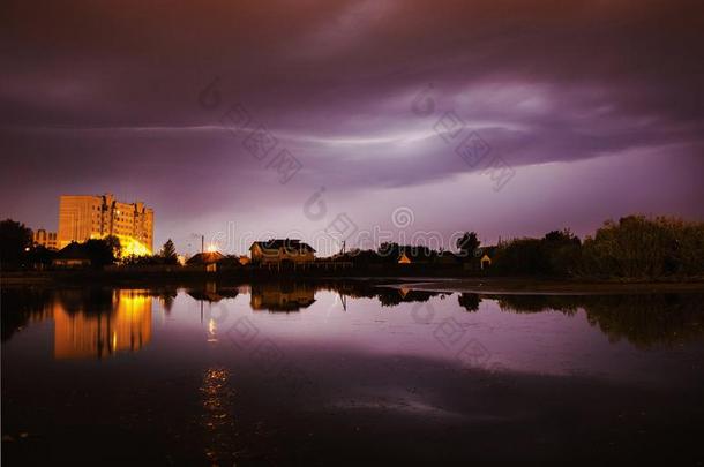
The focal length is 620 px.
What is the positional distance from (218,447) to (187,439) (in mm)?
646

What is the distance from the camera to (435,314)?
29.0 m

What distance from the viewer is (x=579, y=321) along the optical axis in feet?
80.8

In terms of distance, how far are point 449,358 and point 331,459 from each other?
27.9 feet

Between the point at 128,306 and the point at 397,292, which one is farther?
the point at 397,292

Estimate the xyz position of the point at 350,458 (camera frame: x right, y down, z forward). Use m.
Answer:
(-0.02, 2.89, 7.95)

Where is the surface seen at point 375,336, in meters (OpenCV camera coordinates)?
(0.79, 3.43, 20.70)

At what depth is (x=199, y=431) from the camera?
9.09 m

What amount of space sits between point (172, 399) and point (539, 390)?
6.93 m

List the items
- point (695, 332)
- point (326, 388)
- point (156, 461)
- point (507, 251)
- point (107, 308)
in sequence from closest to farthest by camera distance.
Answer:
1. point (156, 461)
2. point (326, 388)
3. point (695, 332)
4. point (107, 308)
5. point (507, 251)

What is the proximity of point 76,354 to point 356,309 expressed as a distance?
57.7ft

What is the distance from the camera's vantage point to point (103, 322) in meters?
24.8

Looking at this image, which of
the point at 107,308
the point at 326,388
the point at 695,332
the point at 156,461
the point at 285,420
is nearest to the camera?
the point at 156,461

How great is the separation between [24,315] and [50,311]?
1513 mm

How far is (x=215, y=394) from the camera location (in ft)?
38.1

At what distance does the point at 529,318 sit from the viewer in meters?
25.9

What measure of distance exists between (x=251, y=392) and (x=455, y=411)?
12.8 feet

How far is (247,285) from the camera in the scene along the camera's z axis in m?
66.0

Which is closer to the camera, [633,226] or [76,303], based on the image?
[76,303]

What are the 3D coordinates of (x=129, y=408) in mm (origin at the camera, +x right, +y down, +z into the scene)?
(-3812, 3010, 10641)

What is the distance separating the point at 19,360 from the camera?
15.7 meters

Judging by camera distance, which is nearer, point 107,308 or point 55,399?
point 55,399

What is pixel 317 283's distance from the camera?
71500mm
